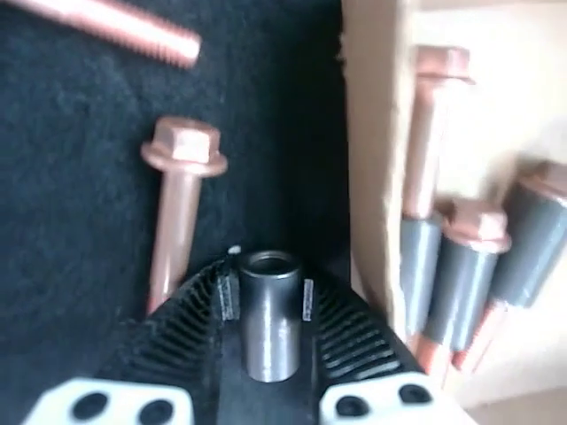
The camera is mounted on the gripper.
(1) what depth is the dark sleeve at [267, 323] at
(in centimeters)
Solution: ~12.0cm
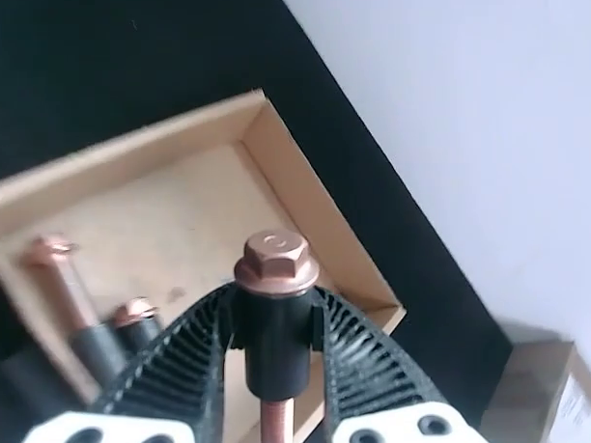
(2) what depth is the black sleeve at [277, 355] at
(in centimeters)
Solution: ~11.9cm
